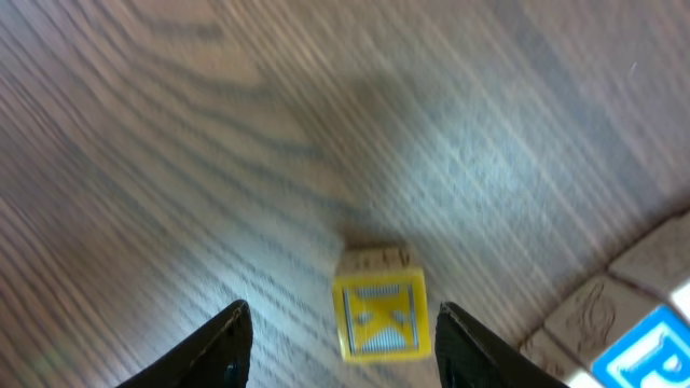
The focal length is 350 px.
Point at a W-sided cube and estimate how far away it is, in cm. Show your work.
Position in the image: (380, 290)
Edges: (375, 249), (386, 360)
Size in pixels = sqrt((386 - 375)^2 + (360 - 249)^2) = 112 px
Actual size ≈ 4.0 cm
Depth = focal length * actual size / size in pixels = 350 * 4.0 / 112 = 12.5 cm
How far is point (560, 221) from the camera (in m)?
0.135
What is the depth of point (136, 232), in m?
0.150
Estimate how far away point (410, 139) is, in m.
0.136
